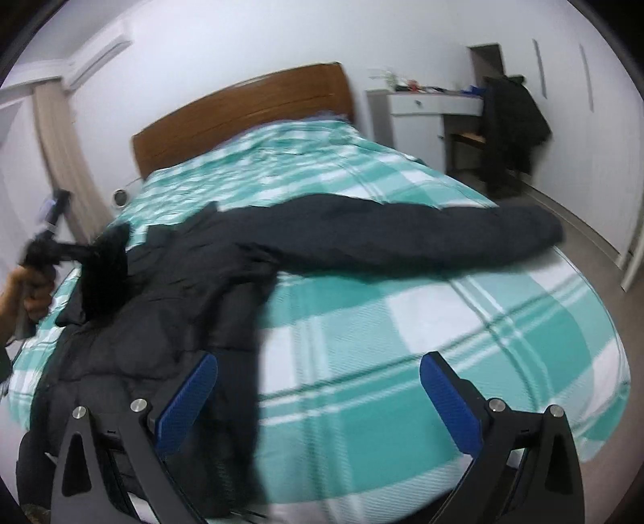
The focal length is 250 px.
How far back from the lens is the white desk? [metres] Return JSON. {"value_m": 1.30}
